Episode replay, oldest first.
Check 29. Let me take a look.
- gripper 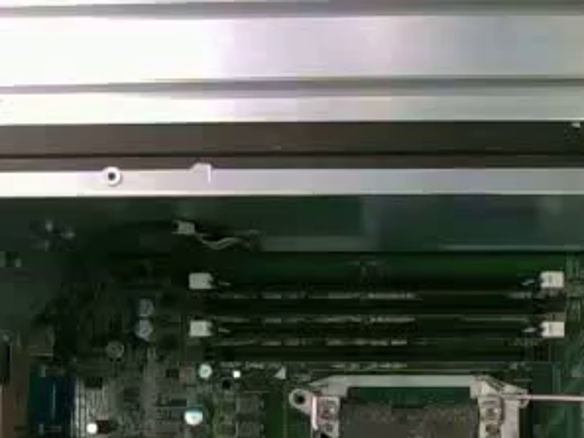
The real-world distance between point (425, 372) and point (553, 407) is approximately fifty-seven millimetres.
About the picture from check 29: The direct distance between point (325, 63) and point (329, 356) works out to one hundred forty-one millimetres.
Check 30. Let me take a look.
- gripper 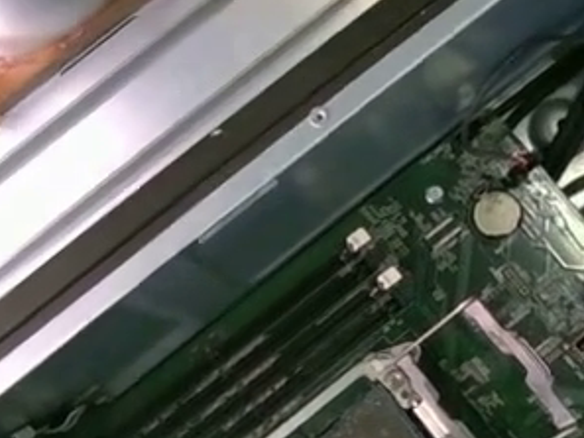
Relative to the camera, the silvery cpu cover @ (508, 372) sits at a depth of three hundred twenty-two millimetres.
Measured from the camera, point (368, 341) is three hundred twenty-nine millimetres away.
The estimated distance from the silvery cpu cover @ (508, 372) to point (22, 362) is two hundred seven millimetres.
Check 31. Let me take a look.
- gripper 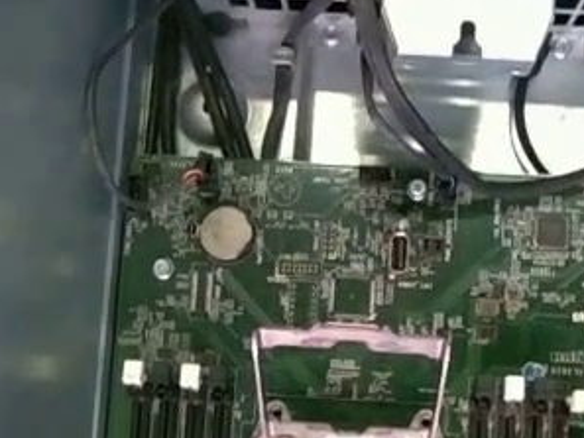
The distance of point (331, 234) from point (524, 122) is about eighty-seven millimetres.
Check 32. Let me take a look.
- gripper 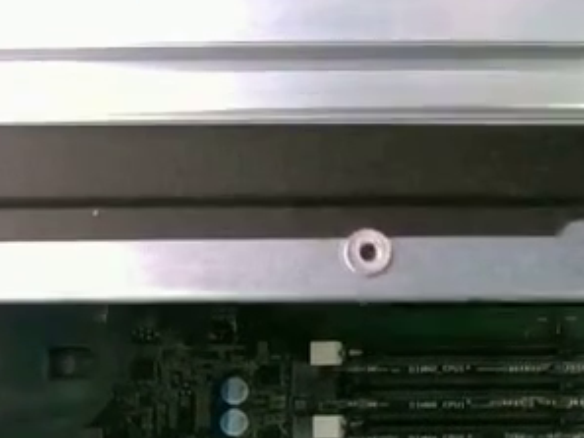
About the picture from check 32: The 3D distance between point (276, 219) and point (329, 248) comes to six millimetres.
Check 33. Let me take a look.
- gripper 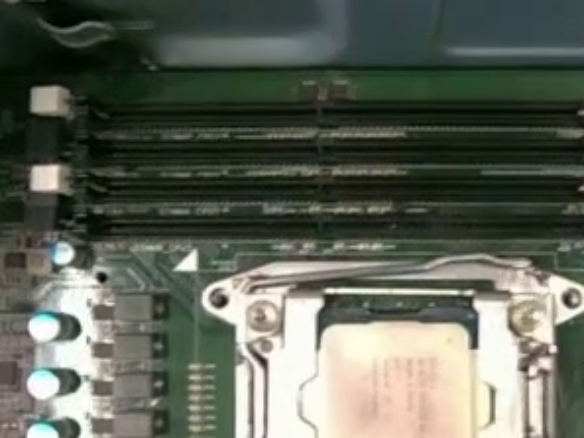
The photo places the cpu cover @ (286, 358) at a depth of two hundred one millimetres.
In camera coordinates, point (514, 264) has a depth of two hundred one millimetres.
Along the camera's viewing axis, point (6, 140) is two hundred twenty-four millimetres out.
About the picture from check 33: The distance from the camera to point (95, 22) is two hundred millimetres.
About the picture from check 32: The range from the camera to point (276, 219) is eighty-three millimetres.
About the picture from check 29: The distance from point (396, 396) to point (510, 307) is sixty-two millimetres.
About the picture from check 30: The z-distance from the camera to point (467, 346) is three hundred twenty-six millimetres.
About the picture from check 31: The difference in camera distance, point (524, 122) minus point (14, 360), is eighty-three millimetres.
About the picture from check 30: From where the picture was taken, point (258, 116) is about one hundred ninety-five millimetres away.
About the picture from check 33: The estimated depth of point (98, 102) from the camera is two hundred nineteen millimetres.
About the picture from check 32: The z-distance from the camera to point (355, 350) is two hundred twenty-two millimetres.
